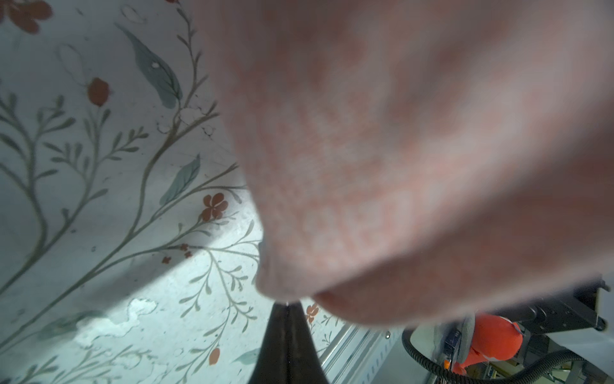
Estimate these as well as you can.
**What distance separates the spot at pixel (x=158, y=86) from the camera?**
~9.7 centimeters

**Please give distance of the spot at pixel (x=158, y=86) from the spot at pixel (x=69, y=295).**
~9.3 centimeters

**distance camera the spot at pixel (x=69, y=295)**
~9.2 centimeters

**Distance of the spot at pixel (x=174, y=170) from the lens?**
~10.7 centimeters

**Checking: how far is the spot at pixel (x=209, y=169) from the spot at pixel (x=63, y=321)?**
~8.7 centimeters

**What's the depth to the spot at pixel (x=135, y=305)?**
~10.9 centimeters

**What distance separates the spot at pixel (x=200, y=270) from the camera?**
~12.6 centimeters

